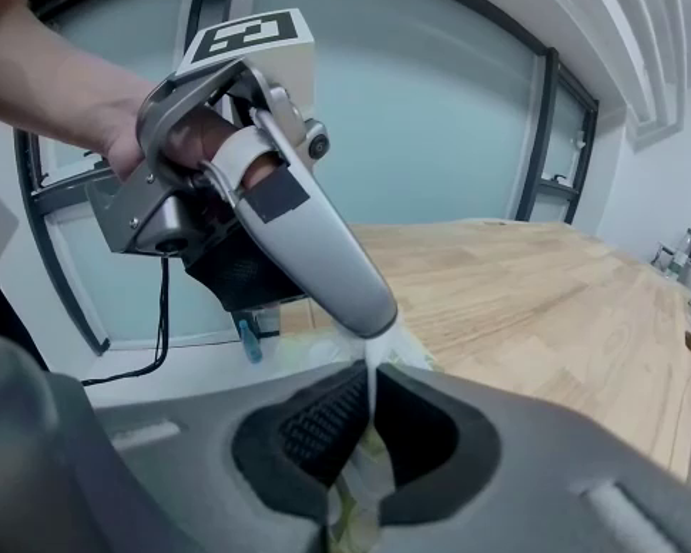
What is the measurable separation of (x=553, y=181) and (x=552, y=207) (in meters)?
0.33

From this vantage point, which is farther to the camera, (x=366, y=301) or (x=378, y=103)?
(x=378, y=103)

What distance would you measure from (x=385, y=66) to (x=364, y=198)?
0.58 metres

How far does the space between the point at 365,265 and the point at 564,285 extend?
476mm

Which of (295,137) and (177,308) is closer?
(295,137)

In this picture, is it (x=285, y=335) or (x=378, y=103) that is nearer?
(x=285, y=335)

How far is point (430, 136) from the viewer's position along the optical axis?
0.83 metres

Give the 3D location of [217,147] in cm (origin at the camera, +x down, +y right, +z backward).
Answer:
(-7.0, -7.4, -10.0)

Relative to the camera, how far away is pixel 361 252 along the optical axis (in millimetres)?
98

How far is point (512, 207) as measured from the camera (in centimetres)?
118.7

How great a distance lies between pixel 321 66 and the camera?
0.59 m

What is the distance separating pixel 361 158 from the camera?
2.693ft

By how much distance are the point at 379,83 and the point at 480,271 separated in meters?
0.83

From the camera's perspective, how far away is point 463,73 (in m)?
0.67

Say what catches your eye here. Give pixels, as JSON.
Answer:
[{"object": "wet wipe", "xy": [376, 347]}]

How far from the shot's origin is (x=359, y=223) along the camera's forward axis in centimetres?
97.9

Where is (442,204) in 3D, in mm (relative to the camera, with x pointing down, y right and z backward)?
(-384, 519, -1043)

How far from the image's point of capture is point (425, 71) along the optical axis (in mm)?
654
